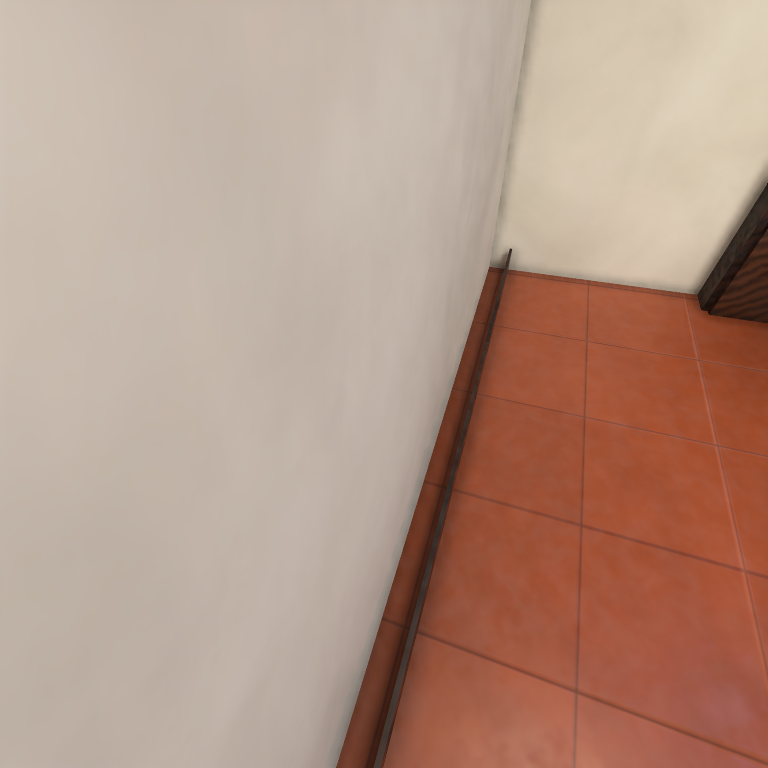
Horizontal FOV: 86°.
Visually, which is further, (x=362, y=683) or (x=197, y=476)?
(x=362, y=683)

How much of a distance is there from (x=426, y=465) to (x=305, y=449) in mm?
758

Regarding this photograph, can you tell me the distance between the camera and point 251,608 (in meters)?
0.258

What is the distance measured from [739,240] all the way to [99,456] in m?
1.678

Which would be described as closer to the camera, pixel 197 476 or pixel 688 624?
pixel 197 476

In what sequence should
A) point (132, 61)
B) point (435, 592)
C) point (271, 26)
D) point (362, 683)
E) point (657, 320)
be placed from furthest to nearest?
point (657, 320) > point (435, 592) > point (362, 683) > point (271, 26) > point (132, 61)

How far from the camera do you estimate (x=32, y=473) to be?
0.112 m

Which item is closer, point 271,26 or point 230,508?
point 271,26

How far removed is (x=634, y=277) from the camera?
4.824ft

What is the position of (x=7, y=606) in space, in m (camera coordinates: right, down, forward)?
(-0.105, 0.062, 0.114)

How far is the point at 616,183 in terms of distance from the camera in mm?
1276

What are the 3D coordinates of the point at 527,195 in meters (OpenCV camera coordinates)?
(0.489, -0.643, 1.387)

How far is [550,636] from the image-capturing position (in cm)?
78.9

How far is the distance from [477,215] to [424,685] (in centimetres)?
96.6

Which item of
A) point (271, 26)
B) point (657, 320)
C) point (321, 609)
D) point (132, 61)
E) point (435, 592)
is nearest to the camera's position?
point (132, 61)

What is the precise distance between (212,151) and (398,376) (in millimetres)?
380

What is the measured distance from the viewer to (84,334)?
11.8 centimetres

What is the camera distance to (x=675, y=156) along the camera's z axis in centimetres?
117.9

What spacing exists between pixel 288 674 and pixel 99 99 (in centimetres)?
40.8

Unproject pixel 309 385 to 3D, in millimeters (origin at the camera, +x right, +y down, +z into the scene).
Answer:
(-49, 1, 270)

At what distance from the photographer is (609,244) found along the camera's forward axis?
141.6cm

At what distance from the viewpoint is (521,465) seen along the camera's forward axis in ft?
3.400

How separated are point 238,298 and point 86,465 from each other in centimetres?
8.8
